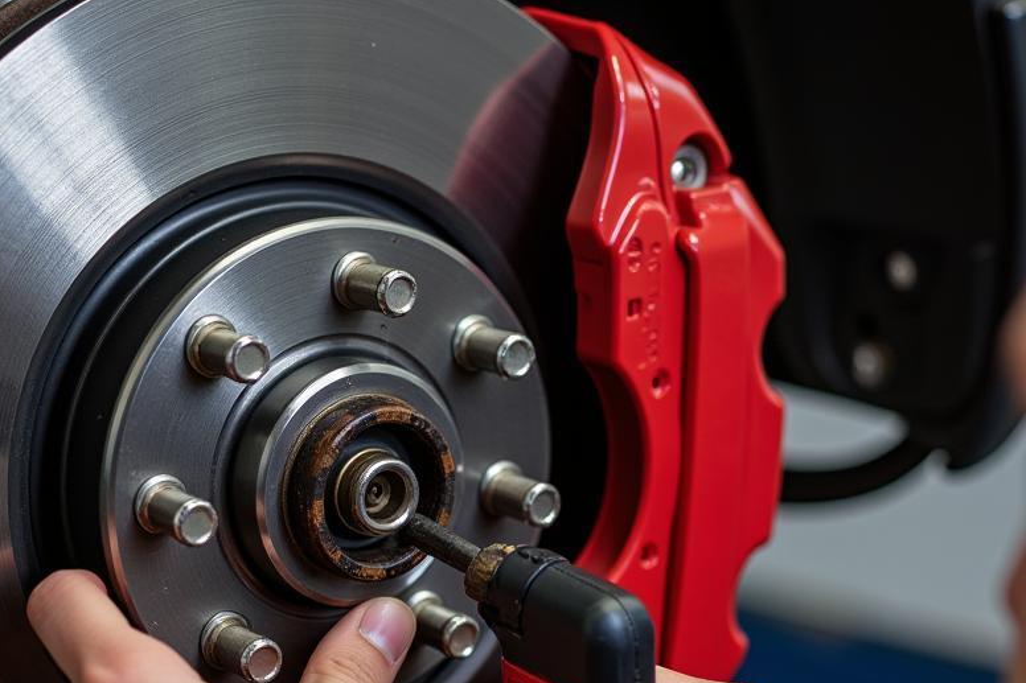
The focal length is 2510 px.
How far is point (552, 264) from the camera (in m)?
0.86
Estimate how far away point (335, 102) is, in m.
0.79
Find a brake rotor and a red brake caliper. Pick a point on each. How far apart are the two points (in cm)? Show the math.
Brake rotor: at (99, 385), depth ≈ 75.7 cm
Red brake caliper: at (674, 350), depth ≈ 83.3 cm
Gap across the image ≈ 18.4 cm
Depth gap = 83.3 - 75.7 = 7.6 cm
Distance = √(gap across the image² + depth gap²) = √(18.4² + 7.6²) = 19.9 cm
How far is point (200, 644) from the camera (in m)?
0.77
